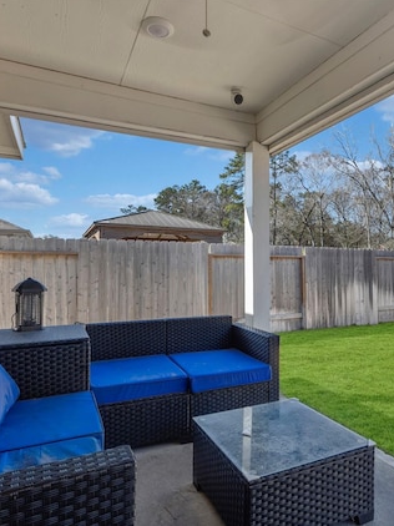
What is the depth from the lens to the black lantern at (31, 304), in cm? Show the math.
Edges: (29, 277), (31, 330)
Physical size across the view ≈ 37.9 cm
Apparent size = √((31 - 29)² + (330 - 277)²) = 53 px
Focal length ≈ 370 px
Distance from the camera = focal length × physical size / apparent size = 370 × 37.9 / 53 = 264.6 cm
